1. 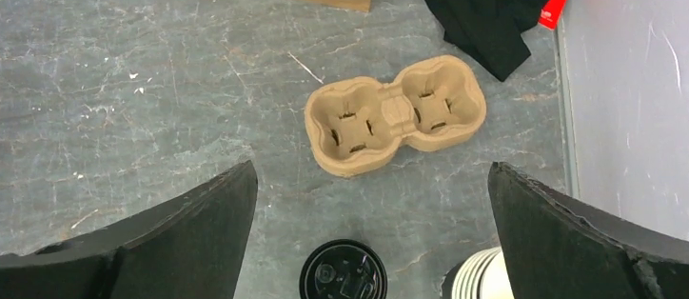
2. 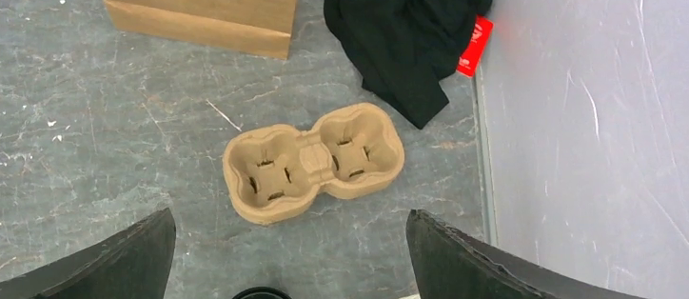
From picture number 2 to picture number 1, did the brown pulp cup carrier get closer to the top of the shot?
yes
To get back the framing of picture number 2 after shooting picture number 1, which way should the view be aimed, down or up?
up
